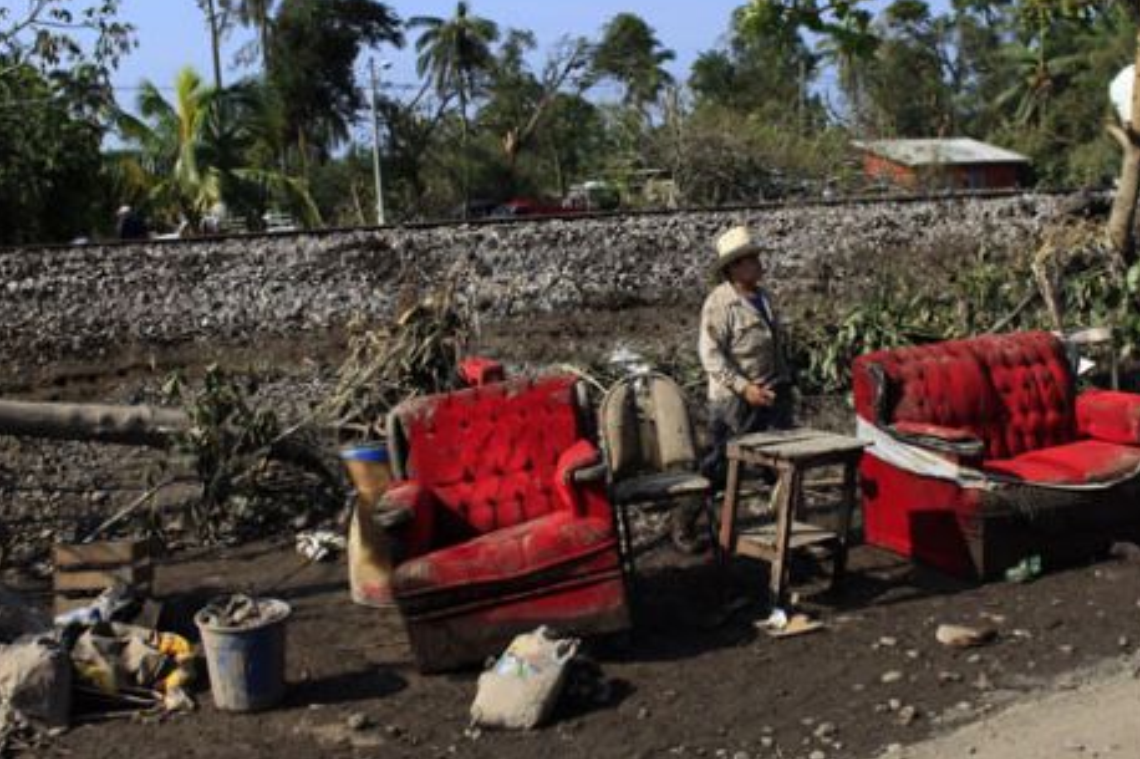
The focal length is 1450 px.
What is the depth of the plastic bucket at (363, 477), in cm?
756.2
